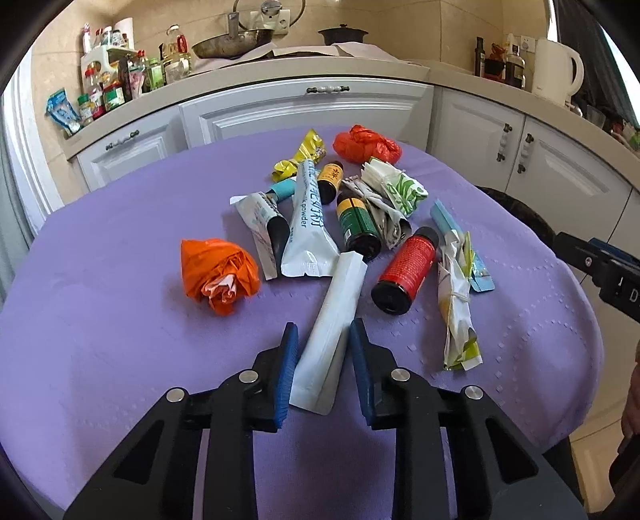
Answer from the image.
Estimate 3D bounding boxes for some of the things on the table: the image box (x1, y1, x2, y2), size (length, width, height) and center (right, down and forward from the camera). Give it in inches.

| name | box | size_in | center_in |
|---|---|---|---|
| orange crumpled wrapper | [181, 238, 260, 316] | [1.9, 1.1, 1.5] | [-2.2, 0.5, 5.0] |
| red bottle | [371, 227, 439, 316] | [2.7, 0.8, 0.9] | [2.2, 0.2, 5.5] |

